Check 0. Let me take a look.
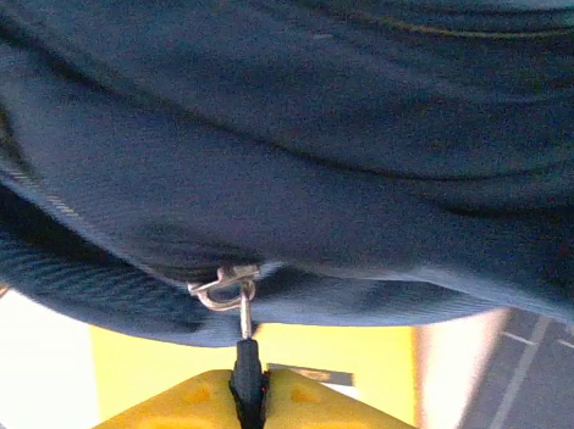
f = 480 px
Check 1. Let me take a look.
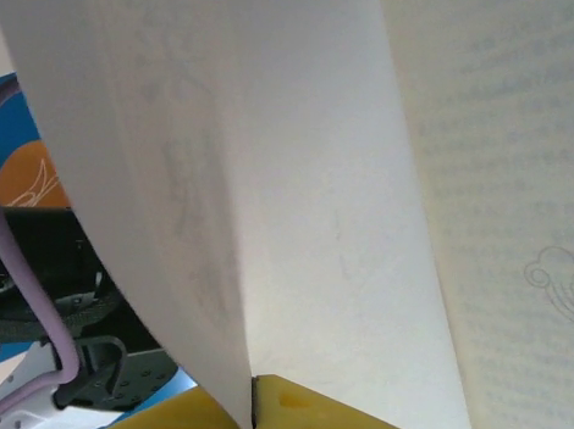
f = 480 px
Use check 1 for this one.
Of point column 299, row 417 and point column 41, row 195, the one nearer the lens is point column 299, row 417.
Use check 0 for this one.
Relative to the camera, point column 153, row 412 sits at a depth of 7.1 cm.
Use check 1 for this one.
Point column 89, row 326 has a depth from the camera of 25.0 cm.
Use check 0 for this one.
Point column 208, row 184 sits 11.7 cm from the camera.
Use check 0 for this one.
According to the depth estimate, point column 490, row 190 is 12.2 cm from the camera.
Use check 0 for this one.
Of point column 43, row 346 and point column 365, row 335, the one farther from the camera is point column 43, row 346.
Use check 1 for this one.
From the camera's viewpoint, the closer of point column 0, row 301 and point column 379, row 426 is point column 379, row 426.
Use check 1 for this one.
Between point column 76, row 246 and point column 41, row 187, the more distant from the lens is point column 41, row 187.
